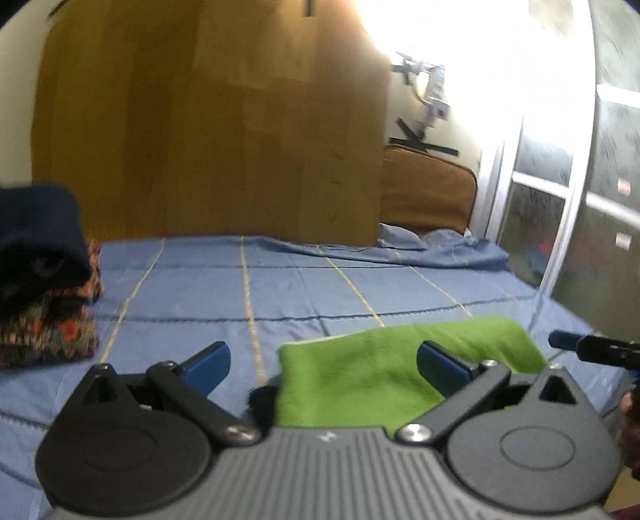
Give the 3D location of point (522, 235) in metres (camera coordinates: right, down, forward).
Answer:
(0.549, -0.104, 0.703)

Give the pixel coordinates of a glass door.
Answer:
(560, 192)

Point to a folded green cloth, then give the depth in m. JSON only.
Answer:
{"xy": [392, 364], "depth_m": 0.220}

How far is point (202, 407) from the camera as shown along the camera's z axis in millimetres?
68

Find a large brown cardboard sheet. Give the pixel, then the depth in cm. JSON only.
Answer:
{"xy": [208, 128], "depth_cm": 47.3}

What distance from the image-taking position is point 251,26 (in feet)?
1.334

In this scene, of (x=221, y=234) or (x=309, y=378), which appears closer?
(x=309, y=378)

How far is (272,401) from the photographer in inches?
8.85

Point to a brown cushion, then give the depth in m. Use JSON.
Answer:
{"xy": [428, 188], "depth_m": 0.694}

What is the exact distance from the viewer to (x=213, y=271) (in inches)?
17.30

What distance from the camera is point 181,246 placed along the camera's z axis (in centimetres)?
51.5

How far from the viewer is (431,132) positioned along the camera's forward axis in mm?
655

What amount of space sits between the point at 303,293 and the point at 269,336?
0.117 meters

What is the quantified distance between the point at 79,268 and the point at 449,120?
81.3 centimetres

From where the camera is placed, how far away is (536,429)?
1.94 inches

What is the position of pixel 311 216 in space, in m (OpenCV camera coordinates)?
(-0.033, -0.119, 0.623)

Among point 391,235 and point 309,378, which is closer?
point 309,378

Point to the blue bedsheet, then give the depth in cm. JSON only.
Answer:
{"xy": [280, 288], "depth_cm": 41.7}

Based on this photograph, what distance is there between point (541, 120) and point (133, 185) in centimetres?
98.4

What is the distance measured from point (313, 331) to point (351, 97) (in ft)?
1.591

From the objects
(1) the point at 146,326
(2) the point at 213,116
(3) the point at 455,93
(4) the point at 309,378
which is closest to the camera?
(4) the point at 309,378

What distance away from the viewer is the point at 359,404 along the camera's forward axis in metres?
0.189
